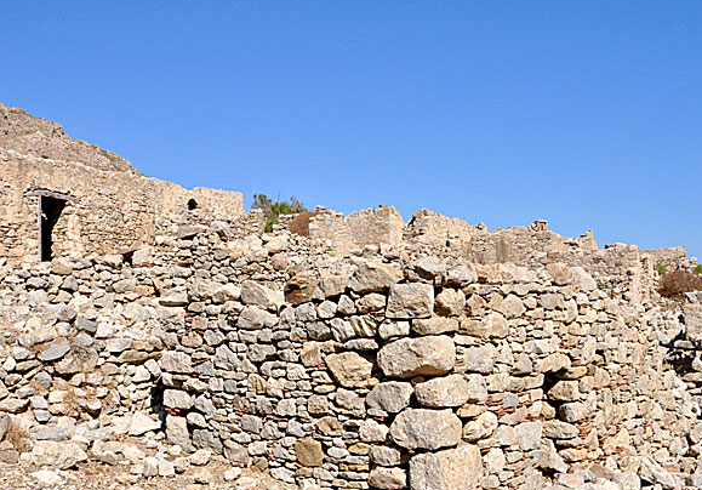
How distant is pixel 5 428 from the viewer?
6.43 m

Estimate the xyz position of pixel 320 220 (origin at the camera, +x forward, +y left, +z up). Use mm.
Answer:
(17692, 851, 687)

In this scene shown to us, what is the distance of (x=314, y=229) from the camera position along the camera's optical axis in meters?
17.6

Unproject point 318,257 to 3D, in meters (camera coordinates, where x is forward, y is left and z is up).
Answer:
(14.06, 0.73, -0.30)

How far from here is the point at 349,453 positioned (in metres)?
5.85

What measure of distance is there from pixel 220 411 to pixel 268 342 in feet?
3.41

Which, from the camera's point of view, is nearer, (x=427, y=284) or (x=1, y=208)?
(x=427, y=284)

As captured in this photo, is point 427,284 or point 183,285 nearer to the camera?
point 427,284

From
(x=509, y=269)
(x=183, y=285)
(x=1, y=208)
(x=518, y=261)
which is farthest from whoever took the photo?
(x=518, y=261)

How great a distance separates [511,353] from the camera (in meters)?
6.23

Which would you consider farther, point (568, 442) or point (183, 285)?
point (183, 285)

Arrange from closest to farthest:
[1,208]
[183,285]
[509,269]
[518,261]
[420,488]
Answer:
[420,488], [509,269], [183,285], [1,208], [518,261]

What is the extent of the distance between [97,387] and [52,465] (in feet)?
4.71

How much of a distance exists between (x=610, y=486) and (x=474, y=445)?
1819mm

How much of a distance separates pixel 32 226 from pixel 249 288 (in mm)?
8597

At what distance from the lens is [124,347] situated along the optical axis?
7.76m

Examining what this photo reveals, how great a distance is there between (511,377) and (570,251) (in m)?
8.21

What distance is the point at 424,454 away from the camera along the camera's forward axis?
5.42 meters

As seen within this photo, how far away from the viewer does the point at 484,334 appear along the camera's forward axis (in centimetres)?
591

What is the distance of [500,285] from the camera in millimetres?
6233

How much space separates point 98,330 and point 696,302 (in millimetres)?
13035

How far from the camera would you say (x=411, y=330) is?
224 inches

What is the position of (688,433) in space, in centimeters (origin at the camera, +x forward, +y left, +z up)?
(819, -458, -256)
